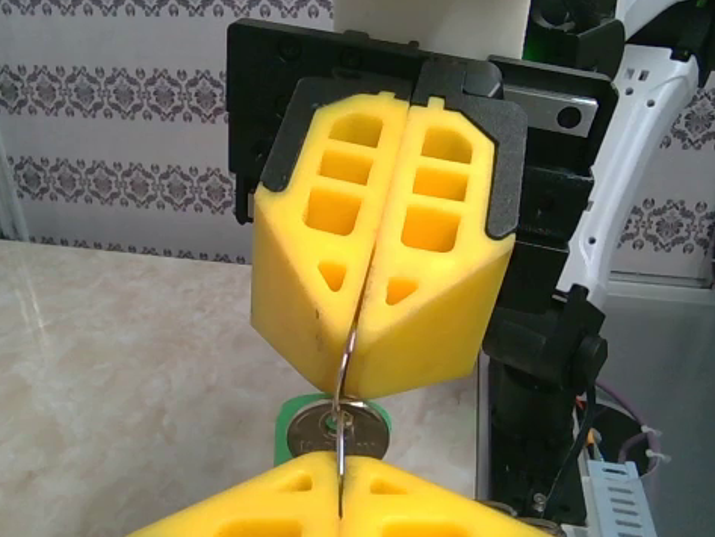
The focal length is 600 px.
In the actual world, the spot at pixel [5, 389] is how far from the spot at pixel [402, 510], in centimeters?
Somewhere around 61.3 cm.

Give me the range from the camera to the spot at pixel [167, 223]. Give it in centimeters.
It's roughly 87.2 cm from the lens.

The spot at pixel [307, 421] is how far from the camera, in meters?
The camera is 0.106 m from the spot at pixel [307, 421].

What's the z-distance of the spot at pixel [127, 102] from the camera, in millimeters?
796 mm from the camera.

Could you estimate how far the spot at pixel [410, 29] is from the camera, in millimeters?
Around 156 mm.

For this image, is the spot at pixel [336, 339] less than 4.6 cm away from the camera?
no

